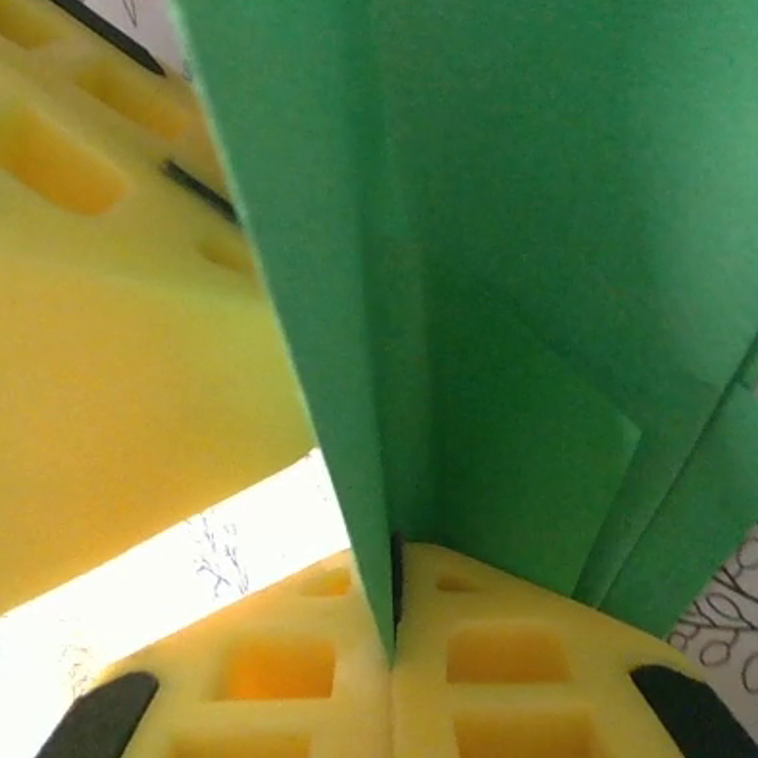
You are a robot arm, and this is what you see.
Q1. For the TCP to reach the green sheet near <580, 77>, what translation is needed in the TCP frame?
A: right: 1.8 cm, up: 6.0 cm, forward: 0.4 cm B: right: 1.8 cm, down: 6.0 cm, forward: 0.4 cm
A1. A

